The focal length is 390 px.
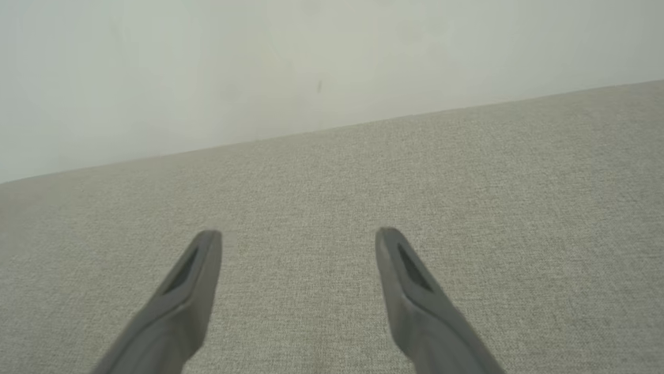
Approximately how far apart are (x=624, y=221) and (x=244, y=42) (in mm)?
503

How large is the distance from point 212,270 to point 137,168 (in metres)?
0.429

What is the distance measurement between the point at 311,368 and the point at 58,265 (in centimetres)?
25.0

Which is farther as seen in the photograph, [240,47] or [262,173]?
[240,47]

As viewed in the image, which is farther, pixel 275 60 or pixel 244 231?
pixel 275 60

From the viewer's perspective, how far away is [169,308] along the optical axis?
79 millimetres

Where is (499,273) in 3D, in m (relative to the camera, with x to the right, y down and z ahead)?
(0.092, 0.048, 0.214)

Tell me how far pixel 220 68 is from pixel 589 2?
1.604ft

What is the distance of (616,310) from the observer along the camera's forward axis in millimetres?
184

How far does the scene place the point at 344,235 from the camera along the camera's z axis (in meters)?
0.266

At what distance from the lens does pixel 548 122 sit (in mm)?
344

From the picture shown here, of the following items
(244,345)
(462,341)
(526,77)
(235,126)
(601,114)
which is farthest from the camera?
(235,126)

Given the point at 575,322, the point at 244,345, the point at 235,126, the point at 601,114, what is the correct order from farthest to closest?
the point at 235,126 → the point at 601,114 → the point at 244,345 → the point at 575,322

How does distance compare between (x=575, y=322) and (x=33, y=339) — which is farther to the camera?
(x=33, y=339)

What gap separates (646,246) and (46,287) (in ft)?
1.327

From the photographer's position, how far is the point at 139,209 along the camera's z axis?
0.359 metres

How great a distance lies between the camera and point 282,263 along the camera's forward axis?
0.254 m

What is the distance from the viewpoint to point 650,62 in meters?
0.520

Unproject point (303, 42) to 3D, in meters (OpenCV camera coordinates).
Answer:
(-0.040, -0.200, 0.560)

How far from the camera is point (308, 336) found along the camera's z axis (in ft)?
0.666

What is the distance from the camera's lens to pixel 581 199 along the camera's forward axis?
25.1 centimetres

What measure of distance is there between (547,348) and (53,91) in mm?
775

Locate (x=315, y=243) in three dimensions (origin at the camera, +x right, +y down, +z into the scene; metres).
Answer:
(-0.012, 0.039, 0.264)
